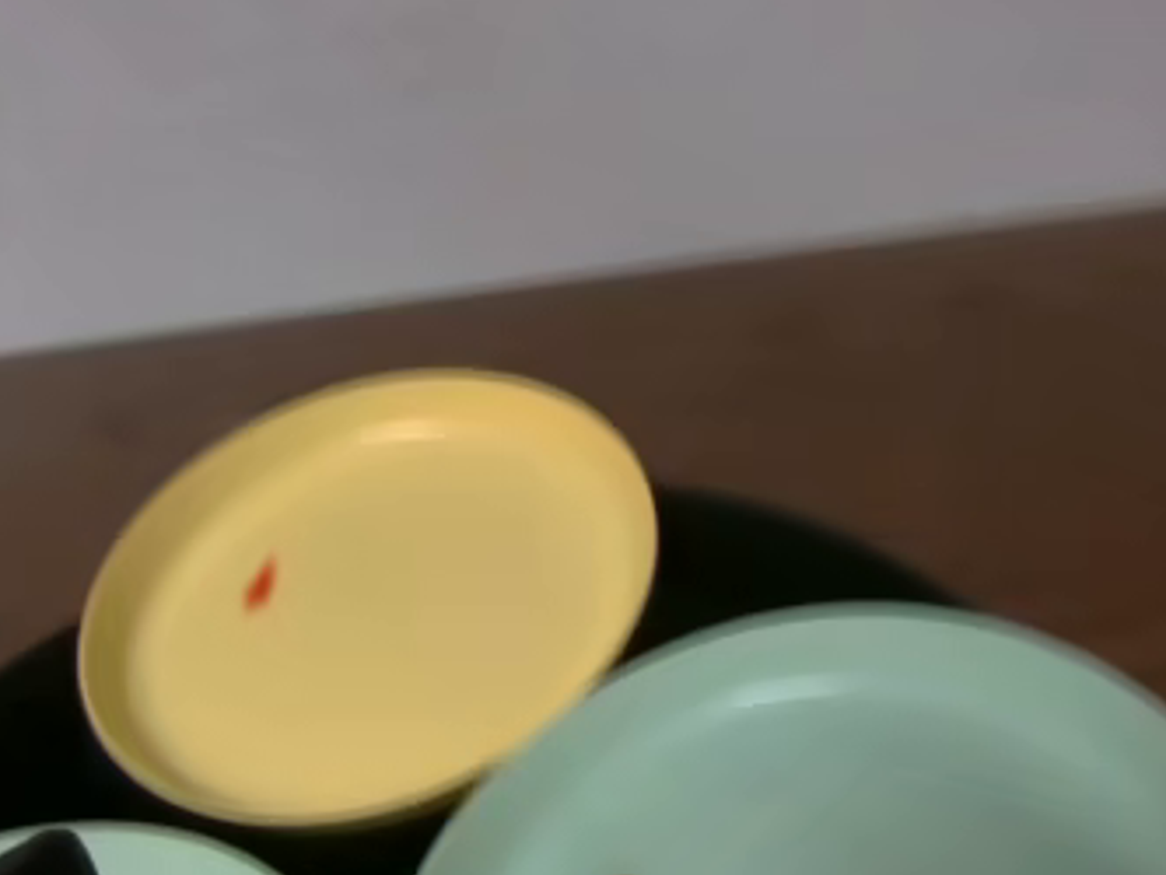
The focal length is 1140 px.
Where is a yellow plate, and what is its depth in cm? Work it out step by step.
Pixel: (372, 589)
Endpoints: (98, 733), (637, 464)
Size in pixels = sqrt((637 - 98)^2 + (733 - 464)^2) = 602 px
Actual size ≈ 18.2 cm
Distance = focal length * actual size / size in pixels = 1140 * 18.2 / 602 = 34.5 cm
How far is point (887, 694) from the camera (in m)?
0.300
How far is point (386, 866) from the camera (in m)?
0.297
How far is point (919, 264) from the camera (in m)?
0.571
